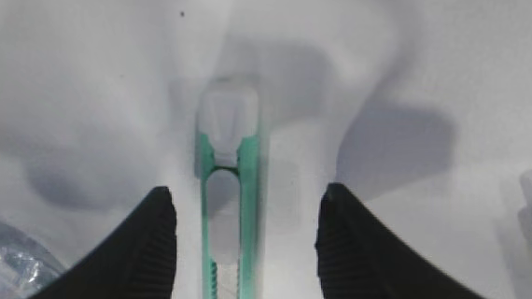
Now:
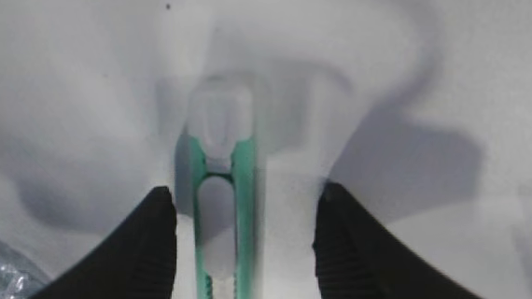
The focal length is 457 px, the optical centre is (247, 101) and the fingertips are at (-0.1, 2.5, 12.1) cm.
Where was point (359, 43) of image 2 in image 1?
[355, 41]
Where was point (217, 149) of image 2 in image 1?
[224, 145]
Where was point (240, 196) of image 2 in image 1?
[245, 188]
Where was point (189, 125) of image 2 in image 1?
[200, 122]
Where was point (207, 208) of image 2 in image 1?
[214, 199]
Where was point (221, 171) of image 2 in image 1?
[228, 165]
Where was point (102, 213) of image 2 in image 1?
[114, 200]
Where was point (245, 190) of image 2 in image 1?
[250, 182]
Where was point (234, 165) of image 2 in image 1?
[240, 160]
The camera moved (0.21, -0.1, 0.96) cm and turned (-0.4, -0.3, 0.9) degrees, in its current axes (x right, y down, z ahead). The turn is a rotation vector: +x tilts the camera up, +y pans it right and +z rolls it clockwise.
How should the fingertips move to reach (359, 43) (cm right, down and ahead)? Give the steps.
In image 1: (355, 41)
Lens distortion: small
With the camera's turn undone = (355, 41) rotated by (0.4, 0.3, -0.9) degrees = (357, 36)
Shift in y = 36 - 43 = -7 px, too small to triangulate
Estimated depth: about 10.7 cm
Right of the camera = (x - centre x) * depth / focal length = (359 - 247) * 10.7 / 457 = 2.6 cm
Down from the camera = (y - centre y) * depth / focal length = (43 - 101) * 10.7 / 457 = -1.4 cm
Offset = (right, down, depth) - fingertips = (2.6, -1.4, 10.7) - (-0.1, 2.5, 12.1) = (2.7, -3.9, -1.4) cm
Is that point where the fingertips would close? no
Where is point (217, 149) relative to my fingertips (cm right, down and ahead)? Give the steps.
In image 1: (224, 145)
Lens distortion: small
With the camera's turn undone = (224, 145) rotated by (0.4, 0.3, -0.9) degrees = (227, 142)
Shift in x = 227 - 217 = 10 px
Pixels from centre = 227 - 247 = -20 px
Depth = (focal length * move right - pixels from centre * move ahead) / shift = (457 * 0.21 - (-20) * 0.96) / 10 = (95.97 - (-19.2)) / 10 = 115.17 / 10 = 11.5 cm
Right of the camera = (x - centre x) * depth / focal length = (217 - 247) * 11.5 / 457 = -0.8 cm
Down from the camera = (y - centre y) * depth / focal length = (149 - 101) * 11.5 / 457 = 1.2 cm
Offset = (right, down, depth) - fingertips = (-0.8, 1.2, 11.5) - (-0.1, 2.5, 12.1) = (-0.7, -1.3, -0.6) cm
Is that point where the fingertips would close? maybe
